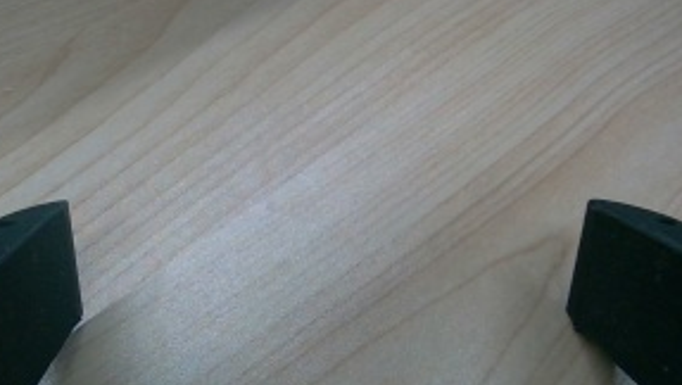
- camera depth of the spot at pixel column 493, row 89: 0.13 m.
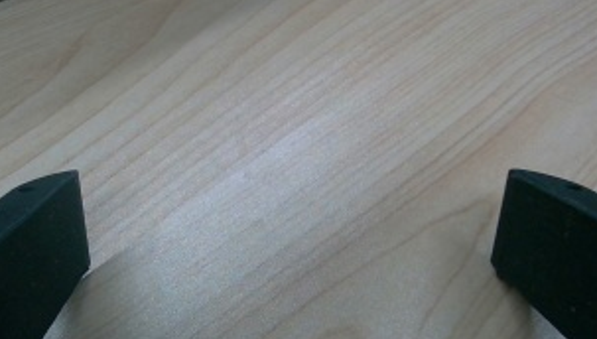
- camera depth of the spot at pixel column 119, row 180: 0.10 m.
